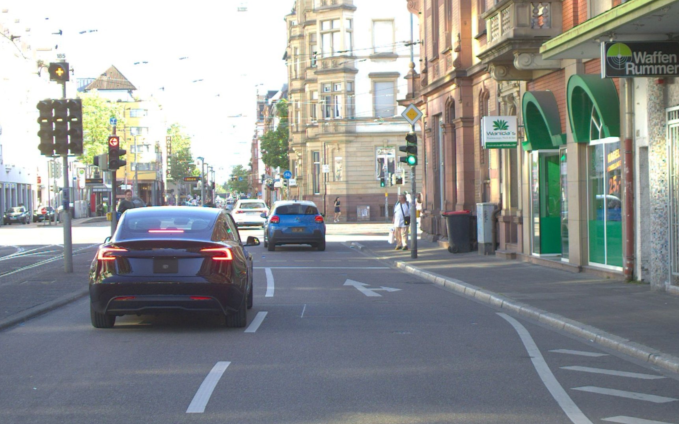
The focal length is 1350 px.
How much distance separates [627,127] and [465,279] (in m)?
4.13

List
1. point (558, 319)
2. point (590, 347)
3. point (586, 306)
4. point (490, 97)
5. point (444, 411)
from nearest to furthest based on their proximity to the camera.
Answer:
point (444, 411) < point (590, 347) < point (558, 319) < point (586, 306) < point (490, 97)

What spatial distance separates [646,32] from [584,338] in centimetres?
517

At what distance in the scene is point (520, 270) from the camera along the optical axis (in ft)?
87.5

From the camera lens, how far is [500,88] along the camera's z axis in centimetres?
3445

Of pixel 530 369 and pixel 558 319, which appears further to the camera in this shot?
pixel 558 319

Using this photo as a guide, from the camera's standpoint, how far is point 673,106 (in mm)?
19817

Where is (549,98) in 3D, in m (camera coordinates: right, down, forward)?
(4.19, -2.25, 26.94)

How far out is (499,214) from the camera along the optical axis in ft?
109

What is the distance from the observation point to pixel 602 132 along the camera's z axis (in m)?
24.6

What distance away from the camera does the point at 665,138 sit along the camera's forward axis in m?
19.9

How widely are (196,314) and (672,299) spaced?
7.37 m

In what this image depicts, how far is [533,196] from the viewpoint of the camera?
99.3ft

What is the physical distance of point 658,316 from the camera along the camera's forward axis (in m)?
16.6

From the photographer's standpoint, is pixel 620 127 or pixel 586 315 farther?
pixel 620 127

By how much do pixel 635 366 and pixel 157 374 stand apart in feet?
14.5

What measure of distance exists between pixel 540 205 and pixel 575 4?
500 cm

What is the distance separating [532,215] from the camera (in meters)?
30.3

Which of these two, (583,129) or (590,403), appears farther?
(583,129)

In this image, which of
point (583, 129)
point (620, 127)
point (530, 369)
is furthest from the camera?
point (583, 129)

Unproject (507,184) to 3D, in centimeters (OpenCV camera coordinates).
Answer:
(416, -68, 3347)

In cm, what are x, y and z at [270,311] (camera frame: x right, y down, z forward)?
(-96, 137, 1875)

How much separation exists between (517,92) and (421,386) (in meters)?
21.4
